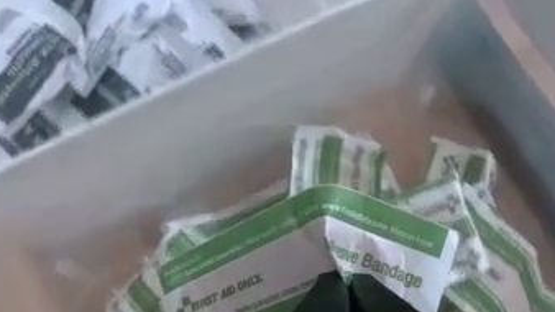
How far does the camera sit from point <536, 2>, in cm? Its depth is about 14.9 cm.
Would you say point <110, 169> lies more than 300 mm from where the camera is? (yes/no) No.
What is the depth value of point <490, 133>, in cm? Depth: 19.8 cm.
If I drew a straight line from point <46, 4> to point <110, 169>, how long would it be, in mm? Best guess: 89 mm.
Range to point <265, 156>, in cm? About 18.8 cm.
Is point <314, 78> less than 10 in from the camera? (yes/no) Yes.
